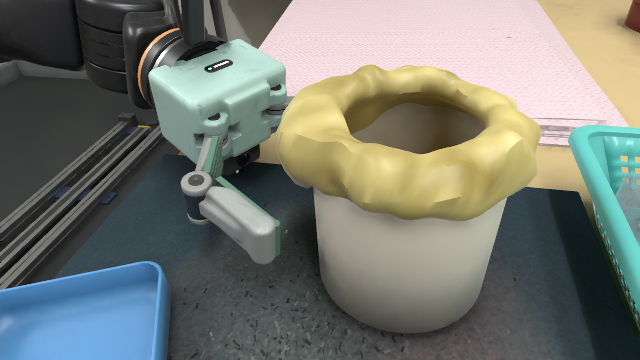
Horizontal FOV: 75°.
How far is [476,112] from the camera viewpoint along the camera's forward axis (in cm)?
17.7

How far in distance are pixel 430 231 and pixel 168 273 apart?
155 millimetres

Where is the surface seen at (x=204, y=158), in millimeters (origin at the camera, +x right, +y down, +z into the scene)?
(-60, -11, 217)

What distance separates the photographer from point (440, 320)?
0.190 meters

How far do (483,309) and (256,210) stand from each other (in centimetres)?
12.2

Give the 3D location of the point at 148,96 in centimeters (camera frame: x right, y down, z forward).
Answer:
(-11.3, -5.5, 27.5)

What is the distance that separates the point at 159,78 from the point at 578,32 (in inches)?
20.20

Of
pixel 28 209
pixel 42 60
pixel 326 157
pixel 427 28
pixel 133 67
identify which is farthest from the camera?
pixel 28 209

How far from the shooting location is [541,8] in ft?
1.957

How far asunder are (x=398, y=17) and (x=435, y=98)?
1.371 ft

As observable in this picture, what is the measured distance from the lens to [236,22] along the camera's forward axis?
2.000 meters

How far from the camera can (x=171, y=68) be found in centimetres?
25.1

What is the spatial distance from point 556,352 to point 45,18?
37.5 cm

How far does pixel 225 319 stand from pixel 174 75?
0.465 feet

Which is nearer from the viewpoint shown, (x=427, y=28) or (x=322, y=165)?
(x=322, y=165)

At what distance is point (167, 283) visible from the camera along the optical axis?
0.703 feet

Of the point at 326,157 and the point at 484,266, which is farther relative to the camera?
the point at 484,266

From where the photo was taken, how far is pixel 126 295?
8.66 inches

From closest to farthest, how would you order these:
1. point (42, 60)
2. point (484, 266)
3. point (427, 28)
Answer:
point (484, 266)
point (42, 60)
point (427, 28)

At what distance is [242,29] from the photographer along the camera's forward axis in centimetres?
201.5

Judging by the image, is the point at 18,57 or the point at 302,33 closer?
the point at 18,57

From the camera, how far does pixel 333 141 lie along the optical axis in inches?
5.81

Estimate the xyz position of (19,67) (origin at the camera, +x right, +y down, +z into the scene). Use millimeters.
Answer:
(-1779, -666, 2468)
